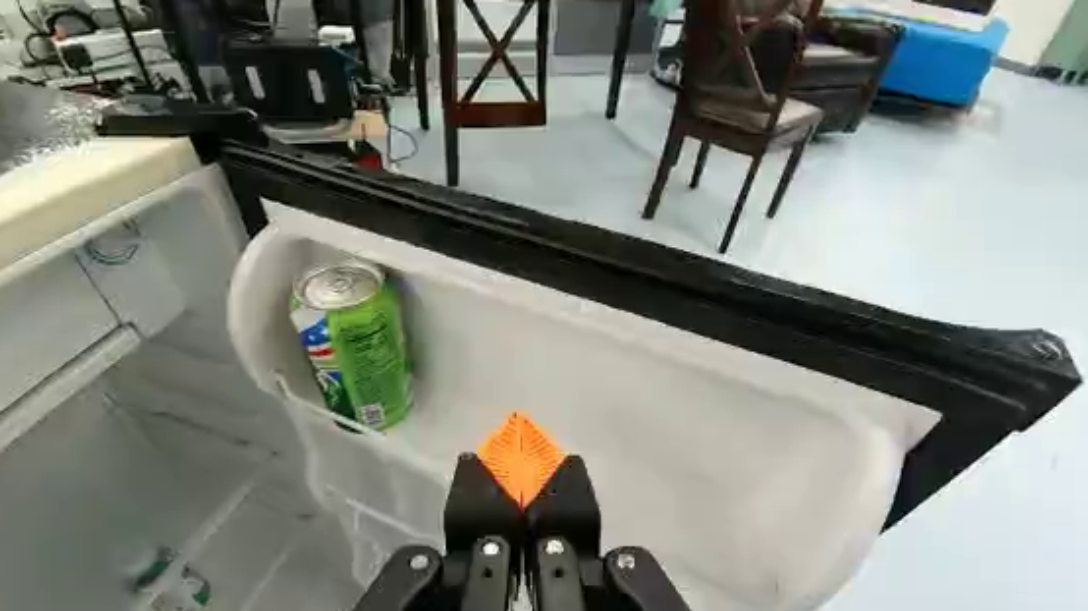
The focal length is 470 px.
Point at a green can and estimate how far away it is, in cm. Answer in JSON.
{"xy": [344, 307], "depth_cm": 28.5}
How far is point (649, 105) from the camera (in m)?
3.035
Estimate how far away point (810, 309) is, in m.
0.215
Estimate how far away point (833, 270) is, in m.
1.750
